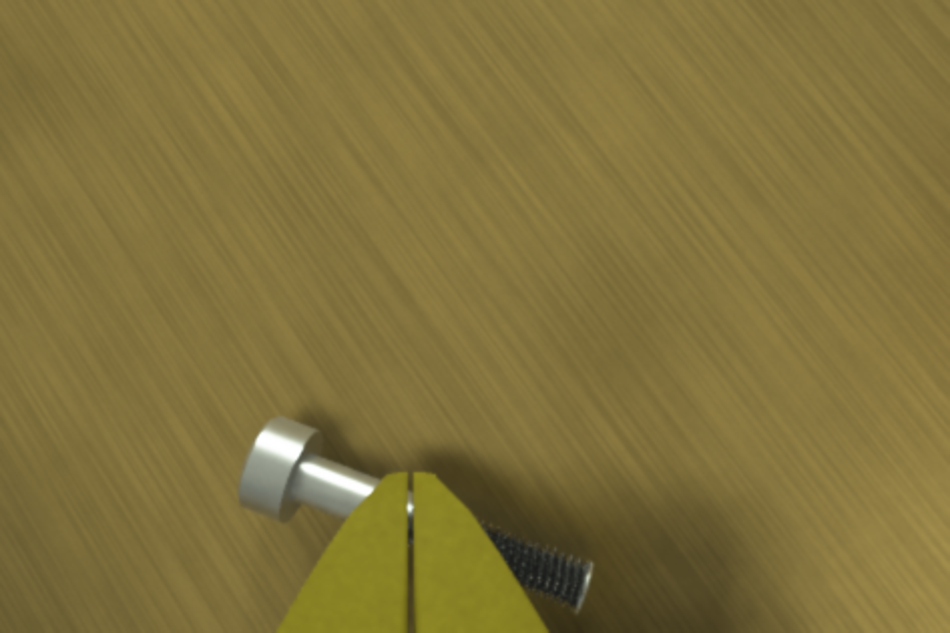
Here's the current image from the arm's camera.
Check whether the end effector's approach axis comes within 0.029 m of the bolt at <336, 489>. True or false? True
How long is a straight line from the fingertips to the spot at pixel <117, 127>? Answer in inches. 4.0 in
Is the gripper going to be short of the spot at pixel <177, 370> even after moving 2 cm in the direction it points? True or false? True
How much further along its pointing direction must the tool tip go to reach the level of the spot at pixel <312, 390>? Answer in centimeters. 2.3 cm
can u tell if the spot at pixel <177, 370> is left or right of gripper Left
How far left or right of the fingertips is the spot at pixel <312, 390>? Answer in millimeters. 20 mm to the left
